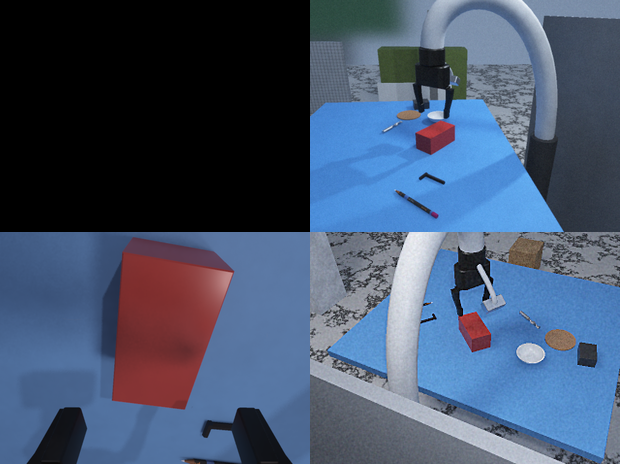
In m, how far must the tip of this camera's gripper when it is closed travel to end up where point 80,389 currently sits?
0.17

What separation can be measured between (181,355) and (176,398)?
4.4 centimetres

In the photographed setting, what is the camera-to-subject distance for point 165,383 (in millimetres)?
169

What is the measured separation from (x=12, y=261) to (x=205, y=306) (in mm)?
157

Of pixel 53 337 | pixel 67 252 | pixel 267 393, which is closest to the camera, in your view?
pixel 67 252

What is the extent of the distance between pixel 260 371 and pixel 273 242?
12.8 centimetres

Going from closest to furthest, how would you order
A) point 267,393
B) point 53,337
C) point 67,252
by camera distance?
1. point 67,252
2. point 53,337
3. point 267,393

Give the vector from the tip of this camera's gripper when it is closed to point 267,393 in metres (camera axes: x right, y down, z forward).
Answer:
(0.128, 0.015, 0.138)

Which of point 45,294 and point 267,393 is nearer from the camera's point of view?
point 45,294

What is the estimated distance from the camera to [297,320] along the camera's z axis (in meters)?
0.20

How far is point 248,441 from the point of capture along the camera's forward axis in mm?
95

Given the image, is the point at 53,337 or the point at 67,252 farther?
the point at 53,337

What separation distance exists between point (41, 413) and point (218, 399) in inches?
8.78

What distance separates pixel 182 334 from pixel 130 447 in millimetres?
240

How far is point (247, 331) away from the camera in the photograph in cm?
20.7

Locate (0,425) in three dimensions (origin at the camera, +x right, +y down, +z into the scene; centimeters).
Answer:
(-21.0, 10.6, 29.7)

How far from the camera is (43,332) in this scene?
0.21 meters

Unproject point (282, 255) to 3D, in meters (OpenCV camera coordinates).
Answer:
(0.098, -0.071, 0.169)

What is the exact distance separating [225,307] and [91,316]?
0.12m

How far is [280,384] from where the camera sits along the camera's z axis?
244 mm

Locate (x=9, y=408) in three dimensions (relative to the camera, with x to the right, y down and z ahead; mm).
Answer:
(-184, 78, 277)

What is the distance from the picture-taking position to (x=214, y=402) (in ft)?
0.86

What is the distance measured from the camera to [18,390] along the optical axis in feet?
0.85

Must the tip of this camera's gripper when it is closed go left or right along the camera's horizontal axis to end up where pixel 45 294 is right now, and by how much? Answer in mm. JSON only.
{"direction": "left", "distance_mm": 97}

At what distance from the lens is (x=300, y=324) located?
20.1 centimetres
